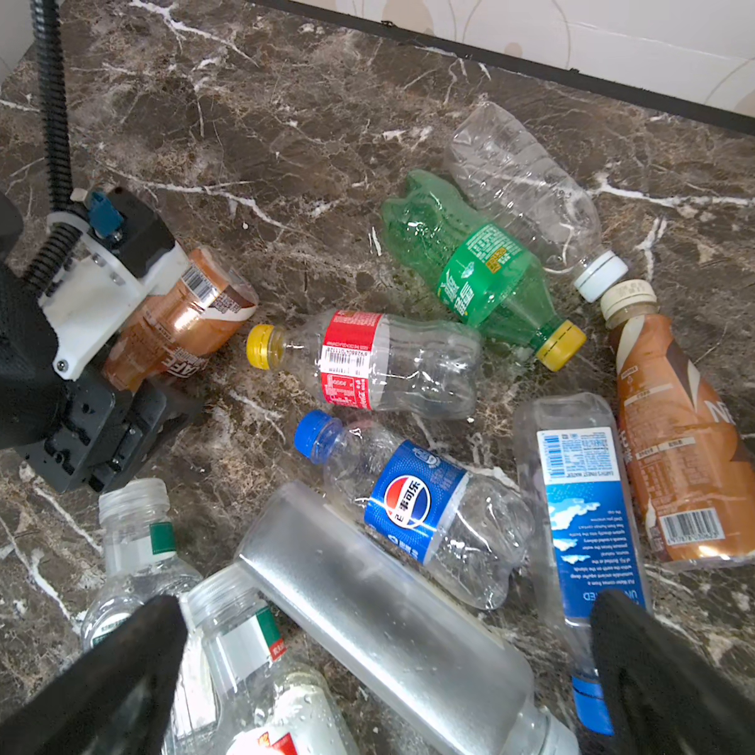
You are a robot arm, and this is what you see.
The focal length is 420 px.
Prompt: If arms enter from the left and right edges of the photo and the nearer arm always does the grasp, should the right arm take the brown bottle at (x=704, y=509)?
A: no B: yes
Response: B

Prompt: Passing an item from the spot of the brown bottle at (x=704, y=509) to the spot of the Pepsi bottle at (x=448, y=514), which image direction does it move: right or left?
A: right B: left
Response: B

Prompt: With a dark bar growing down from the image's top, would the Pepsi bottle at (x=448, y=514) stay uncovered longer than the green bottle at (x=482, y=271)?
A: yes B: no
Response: A

